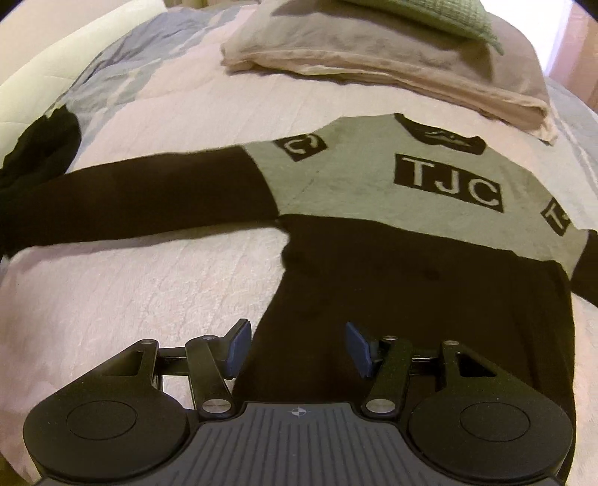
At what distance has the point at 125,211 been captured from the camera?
10.05 inches

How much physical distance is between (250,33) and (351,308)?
0.515 m

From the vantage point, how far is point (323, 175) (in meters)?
0.307

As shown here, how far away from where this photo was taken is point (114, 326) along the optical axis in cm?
22.1

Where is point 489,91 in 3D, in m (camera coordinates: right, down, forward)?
(0.357, -0.300, 0.348)

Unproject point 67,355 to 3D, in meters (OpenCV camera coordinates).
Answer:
(-0.236, 0.104, 0.207)

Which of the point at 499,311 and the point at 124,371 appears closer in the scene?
the point at 124,371

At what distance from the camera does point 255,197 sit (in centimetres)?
28.6

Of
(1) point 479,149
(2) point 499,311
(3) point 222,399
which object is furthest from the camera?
(1) point 479,149

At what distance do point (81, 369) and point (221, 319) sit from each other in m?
0.163

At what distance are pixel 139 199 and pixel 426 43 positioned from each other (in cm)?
51.2

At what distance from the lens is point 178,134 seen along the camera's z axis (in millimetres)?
351

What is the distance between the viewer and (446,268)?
0.800 ft

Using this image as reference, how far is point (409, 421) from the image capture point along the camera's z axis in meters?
0.051

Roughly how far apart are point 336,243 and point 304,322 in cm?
8.2

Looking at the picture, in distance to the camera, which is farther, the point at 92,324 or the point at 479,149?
the point at 479,149

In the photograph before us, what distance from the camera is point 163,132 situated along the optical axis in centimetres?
35.5

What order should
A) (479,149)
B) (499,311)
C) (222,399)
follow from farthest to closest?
(479,149) → (499,311) → (222,399)

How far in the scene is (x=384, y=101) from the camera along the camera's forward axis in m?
0.390

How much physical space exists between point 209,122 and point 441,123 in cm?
35.8

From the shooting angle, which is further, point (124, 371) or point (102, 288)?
point (102, 288)

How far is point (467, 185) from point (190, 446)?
37.6 cm

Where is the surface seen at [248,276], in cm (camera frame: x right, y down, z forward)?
(-3.9, 1.8, 24.5)
